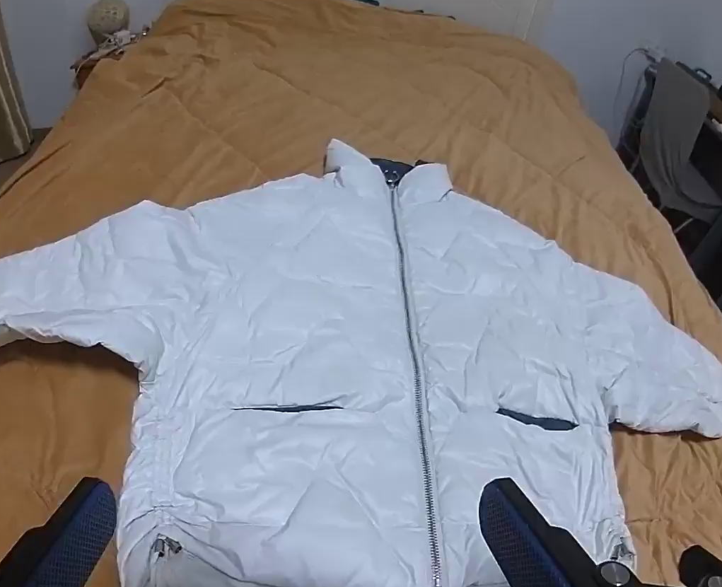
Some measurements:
For the spot at pixel (548, 216) versus the spot at pixel (496, 450), the deeper object is the spot at pixel (548, 216).
From the viewpoint of this photo, the spot at pixel (303, 142) is 85 cm away.
The spot at pixel (401, 78) sits 115 cm from the camera.
The spot at pixel (82, 227) lies at roughly 60 cm from the camera.
